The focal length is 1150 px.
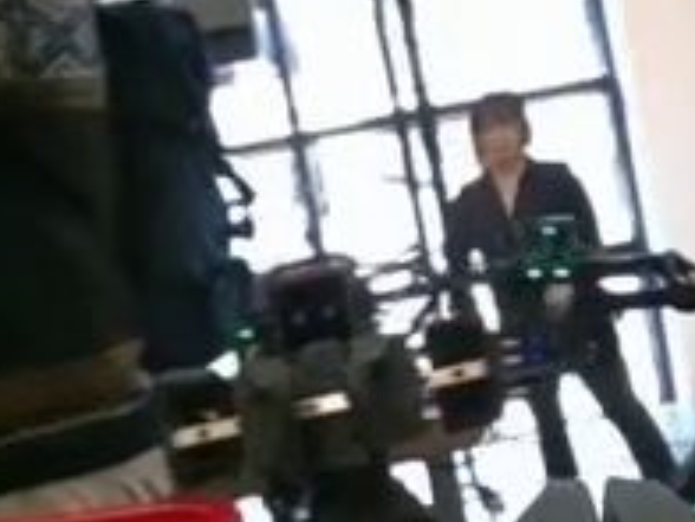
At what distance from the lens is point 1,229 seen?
1.10 m

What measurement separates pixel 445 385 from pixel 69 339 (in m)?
0.58

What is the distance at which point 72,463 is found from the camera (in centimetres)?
115.4

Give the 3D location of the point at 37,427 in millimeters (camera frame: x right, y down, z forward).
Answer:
(-290, 160, 1129)

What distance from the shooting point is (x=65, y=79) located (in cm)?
109.2

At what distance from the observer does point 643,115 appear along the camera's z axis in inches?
177.11

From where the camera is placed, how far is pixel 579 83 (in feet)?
15.30

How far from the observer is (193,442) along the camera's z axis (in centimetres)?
64.4

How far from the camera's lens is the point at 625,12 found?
4531 millimetres

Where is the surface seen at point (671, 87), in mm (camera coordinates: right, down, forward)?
(1293, -690, 4482)

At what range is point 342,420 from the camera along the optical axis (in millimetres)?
626

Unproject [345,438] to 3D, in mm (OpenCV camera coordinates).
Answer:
(1, 97, 627)

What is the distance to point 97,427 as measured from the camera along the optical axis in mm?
1156
